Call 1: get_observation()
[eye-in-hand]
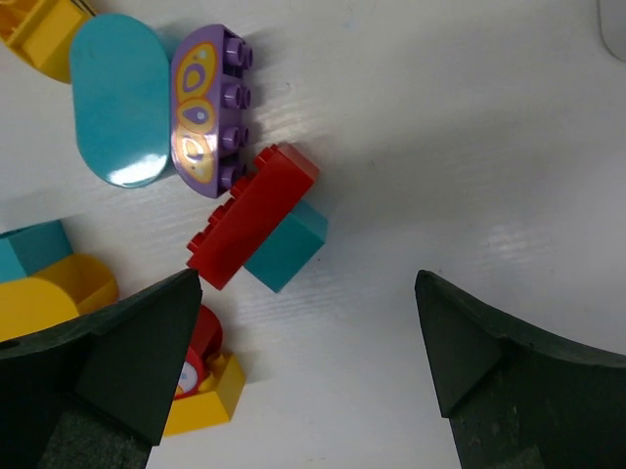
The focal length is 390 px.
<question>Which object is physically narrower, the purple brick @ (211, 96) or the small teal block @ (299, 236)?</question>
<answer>small teal block</answer>
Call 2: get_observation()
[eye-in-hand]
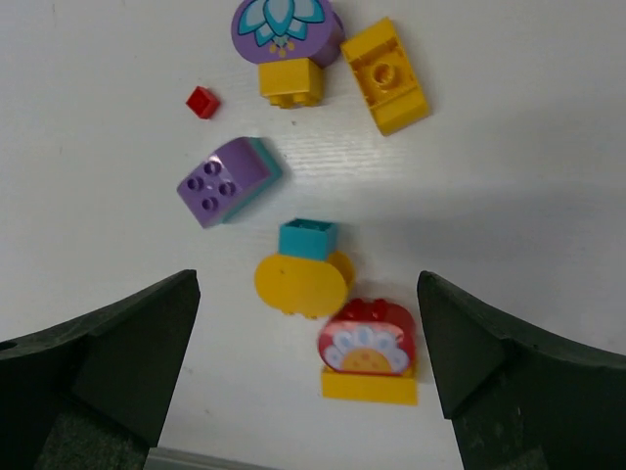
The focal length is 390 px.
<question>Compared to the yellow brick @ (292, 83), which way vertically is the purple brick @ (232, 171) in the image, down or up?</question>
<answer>down</answer>
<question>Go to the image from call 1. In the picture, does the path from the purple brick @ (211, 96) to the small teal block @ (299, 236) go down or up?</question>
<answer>down</answer>
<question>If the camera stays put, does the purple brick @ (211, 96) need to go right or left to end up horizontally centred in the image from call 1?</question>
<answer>right</answer>
